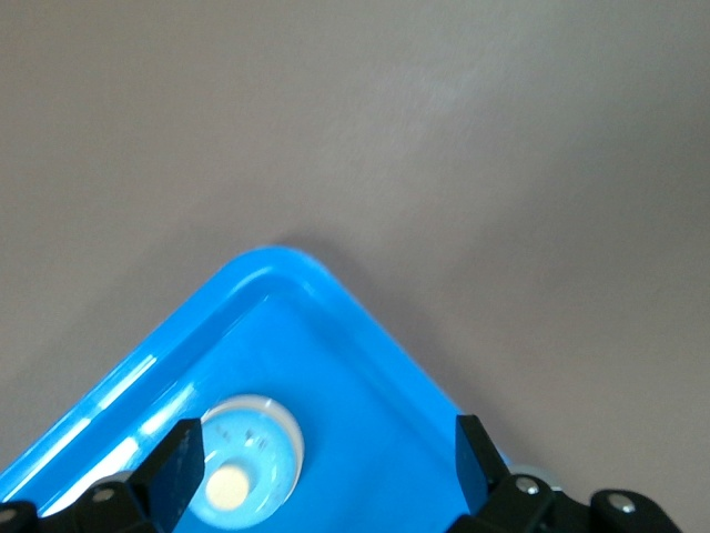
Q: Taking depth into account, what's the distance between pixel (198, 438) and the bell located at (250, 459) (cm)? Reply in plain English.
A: I get 7.4 centimetres.
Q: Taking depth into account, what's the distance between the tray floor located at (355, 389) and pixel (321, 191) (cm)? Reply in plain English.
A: I get 11.8 centimetres.
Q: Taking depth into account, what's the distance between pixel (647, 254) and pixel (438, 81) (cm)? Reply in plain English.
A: I get 16.5 centimetres.
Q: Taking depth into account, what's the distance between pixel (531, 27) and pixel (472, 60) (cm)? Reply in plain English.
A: I get 4.4 centimetres.
